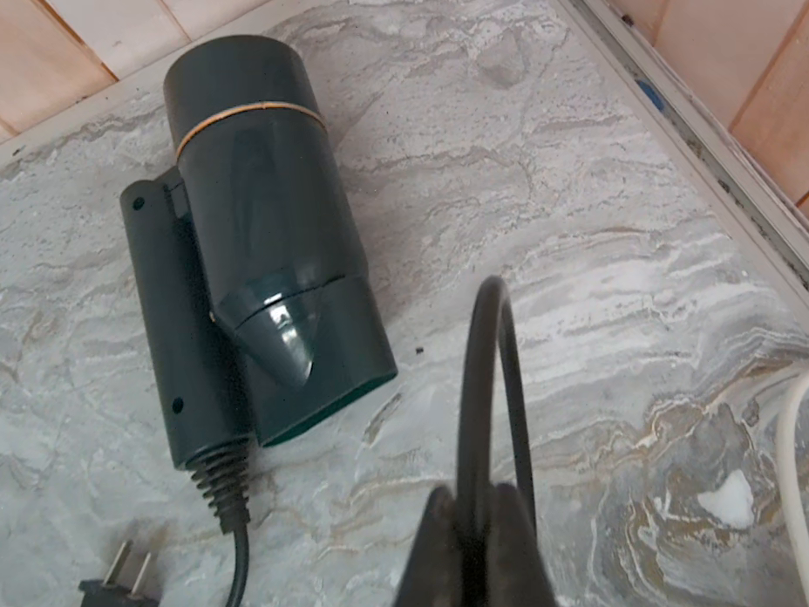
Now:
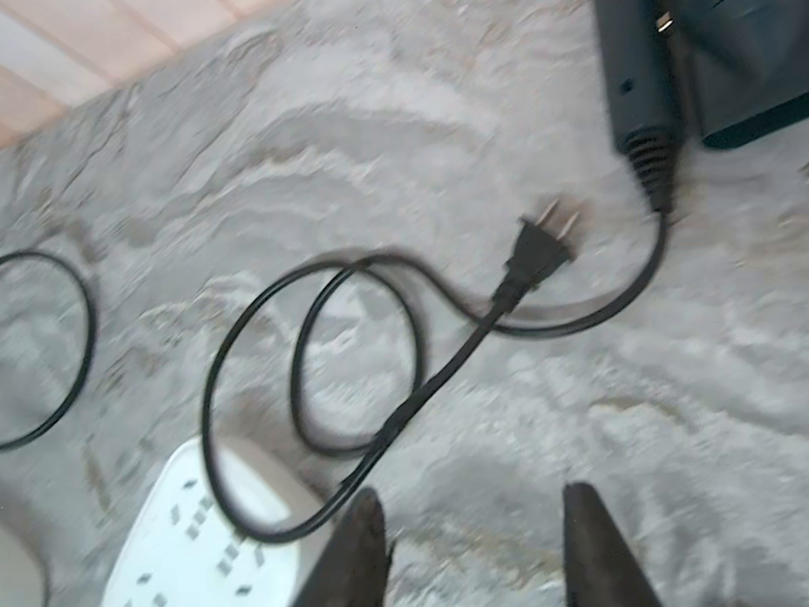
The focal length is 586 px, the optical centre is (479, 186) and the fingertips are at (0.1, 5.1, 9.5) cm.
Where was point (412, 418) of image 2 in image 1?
out of view
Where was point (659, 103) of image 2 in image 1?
[217, 411]
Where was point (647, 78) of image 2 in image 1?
[200, 385]
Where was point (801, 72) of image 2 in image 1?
[324, 386]
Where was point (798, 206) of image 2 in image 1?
[367, 473]
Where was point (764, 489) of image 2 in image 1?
out of view
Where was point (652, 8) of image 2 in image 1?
[200, 302]
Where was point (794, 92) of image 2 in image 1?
[323, 403]
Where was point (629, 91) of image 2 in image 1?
[182, 409]
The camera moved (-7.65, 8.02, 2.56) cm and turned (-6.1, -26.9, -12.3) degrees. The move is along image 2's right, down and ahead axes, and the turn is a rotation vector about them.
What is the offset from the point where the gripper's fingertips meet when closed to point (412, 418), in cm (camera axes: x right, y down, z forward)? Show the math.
In image 1: out of view, so can't triangulate
Depth ≈ 27.4 cm
Right of the camera ≈ -3.1 cm
Down from the camera ≈ 10.1 cm
Offset = (right, down, depth) - fingertips = (-3.1, 10.1, 27.4) - (0.1, 5.1, 9.5) = (-3.2, 5.0, 17.9) cm
Is that point where the fingertips would close? no
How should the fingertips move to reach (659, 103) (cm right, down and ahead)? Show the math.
In image 1: (217, 411)
Lens distortion: small, but non-square pixels can throw off triangulation
Depth ≈ 24.5 cm
Right of the camera ≈ 7.6 cm
Down from the camera ≈ -3.2 cm
Offset = (right, down, depth) - fingertips = (7.6, -3.2, 24.5) - (0.1, 5.1, 9.5) = (7.5, -8.3, 15.0) cm
Is that point where the fingertips would close? no
